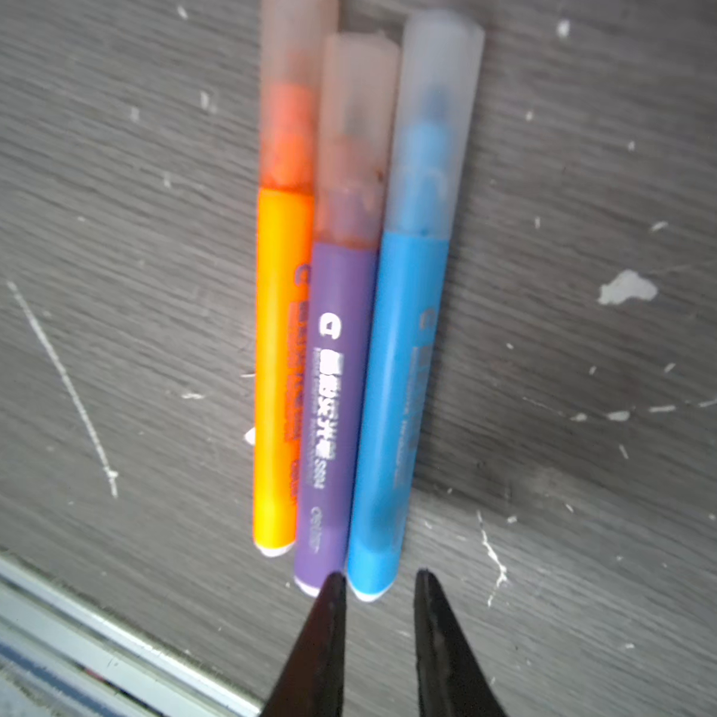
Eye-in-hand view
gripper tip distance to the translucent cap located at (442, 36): 10.9 centimetres
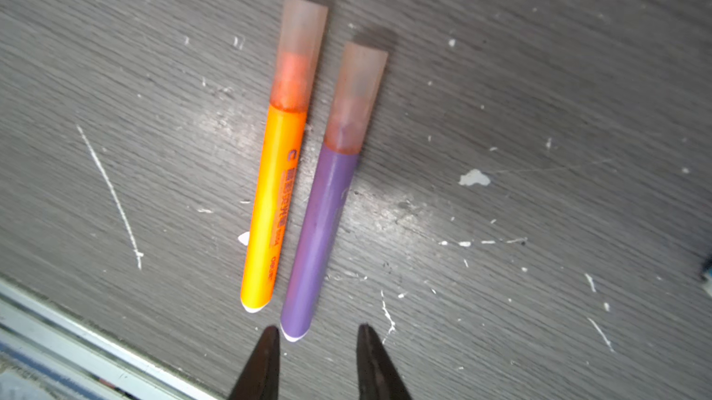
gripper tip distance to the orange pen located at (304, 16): 9.6 centimetres
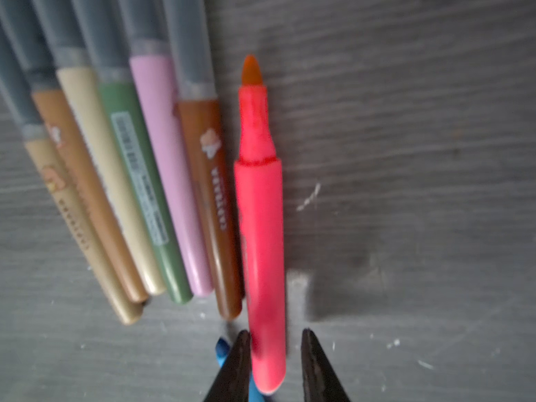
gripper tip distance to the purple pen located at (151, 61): 9.9 centimetres
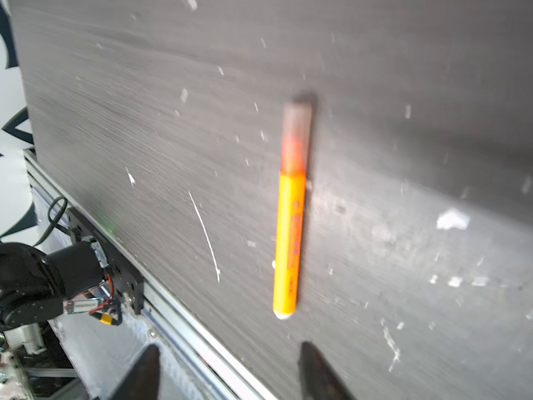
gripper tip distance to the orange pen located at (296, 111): 11.2 centimetres
